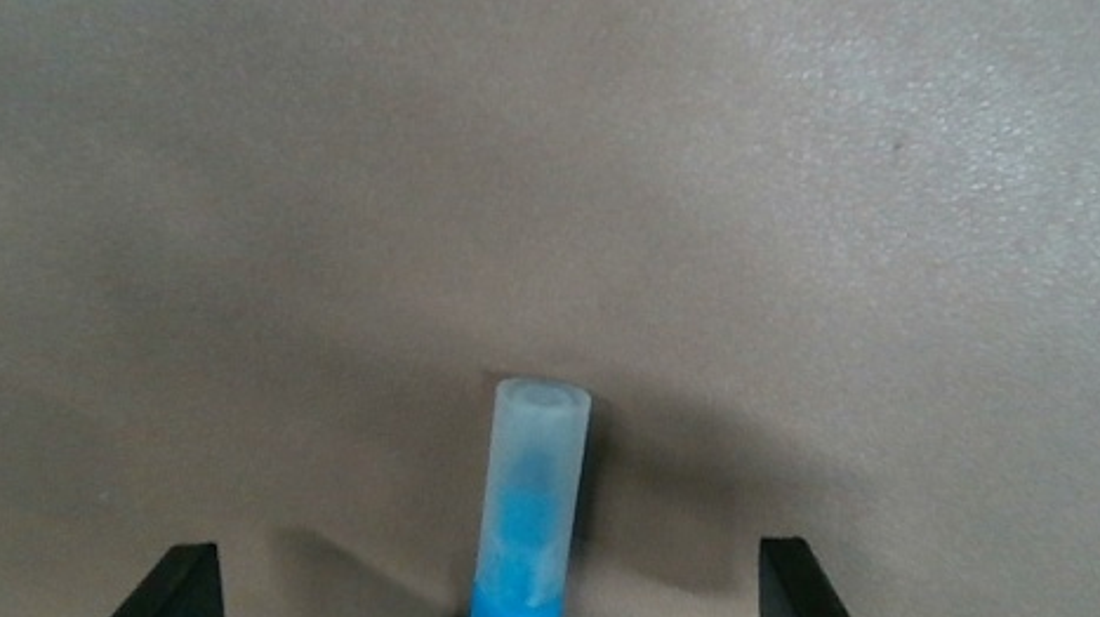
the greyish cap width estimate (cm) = 1.4
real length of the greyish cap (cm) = 3.4
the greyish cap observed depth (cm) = 14.0
